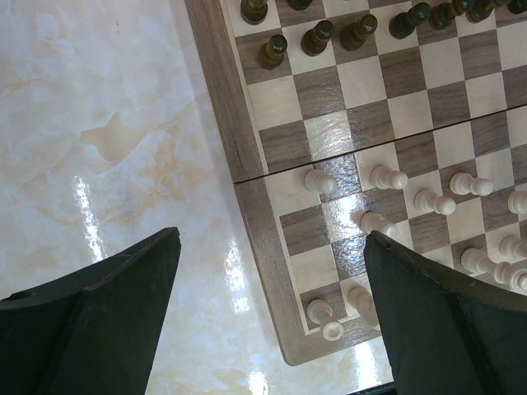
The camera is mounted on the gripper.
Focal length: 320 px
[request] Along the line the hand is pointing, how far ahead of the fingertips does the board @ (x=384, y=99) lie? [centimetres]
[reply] 11.3 centimetres
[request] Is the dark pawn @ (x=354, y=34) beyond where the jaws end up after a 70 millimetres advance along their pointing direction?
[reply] yes
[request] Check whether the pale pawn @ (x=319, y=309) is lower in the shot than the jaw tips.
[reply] yes
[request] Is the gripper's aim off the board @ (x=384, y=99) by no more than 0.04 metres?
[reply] no
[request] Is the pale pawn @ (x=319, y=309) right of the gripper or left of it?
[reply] right
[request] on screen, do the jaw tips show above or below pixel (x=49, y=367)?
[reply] above
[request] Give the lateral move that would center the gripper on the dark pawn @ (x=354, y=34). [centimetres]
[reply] 5.1 centimetres right
